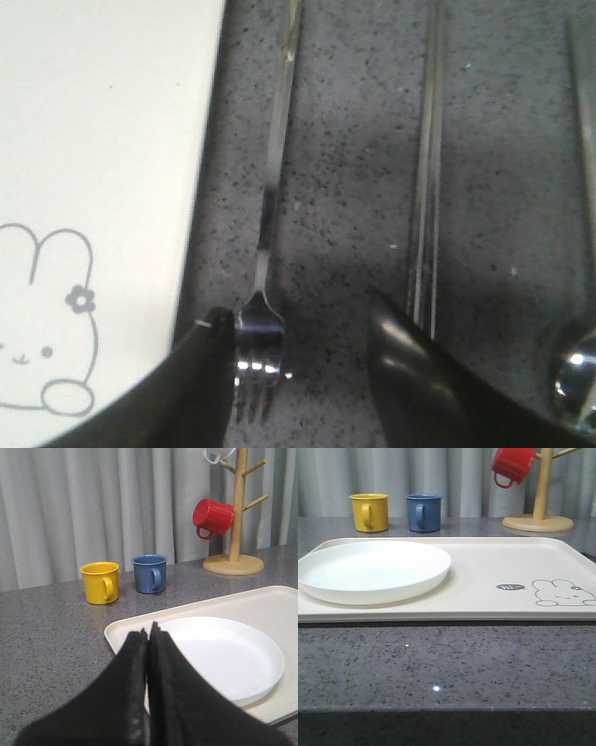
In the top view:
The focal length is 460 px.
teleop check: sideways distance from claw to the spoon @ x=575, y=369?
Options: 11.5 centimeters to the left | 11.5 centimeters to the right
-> 11.5 centimeters to the right
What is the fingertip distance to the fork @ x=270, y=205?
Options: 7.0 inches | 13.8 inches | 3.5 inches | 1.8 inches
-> 3.5 inches
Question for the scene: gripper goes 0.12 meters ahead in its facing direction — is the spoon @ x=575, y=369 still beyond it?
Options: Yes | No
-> No
